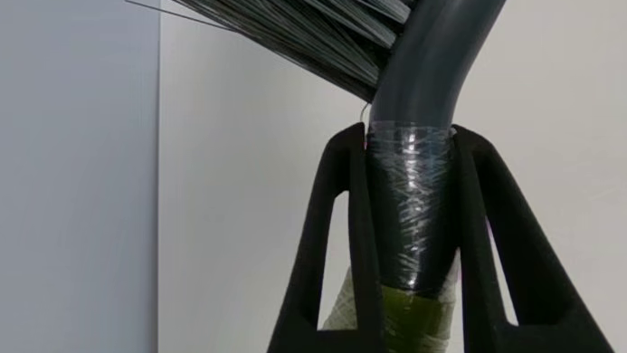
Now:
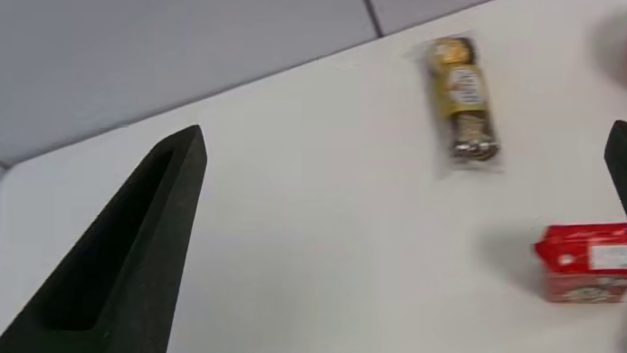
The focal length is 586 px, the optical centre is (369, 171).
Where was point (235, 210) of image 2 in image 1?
hidden
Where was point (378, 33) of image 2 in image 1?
out of view
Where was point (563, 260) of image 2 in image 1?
out of view
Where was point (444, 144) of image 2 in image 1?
out of view
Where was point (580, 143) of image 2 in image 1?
out of view
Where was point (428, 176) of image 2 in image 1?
out of view
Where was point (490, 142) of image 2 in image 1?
out of view
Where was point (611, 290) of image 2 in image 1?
out of view
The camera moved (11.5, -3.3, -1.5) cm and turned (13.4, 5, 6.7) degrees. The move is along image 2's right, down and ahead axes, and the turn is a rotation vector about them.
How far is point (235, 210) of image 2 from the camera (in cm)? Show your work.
Same point in image 1: hidden, so can't triangulate
Depth: about 51.3 cm
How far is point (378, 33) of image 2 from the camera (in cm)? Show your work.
Same point in image 1: out of view, so can't triangulate
Depth: about 53.7 cm
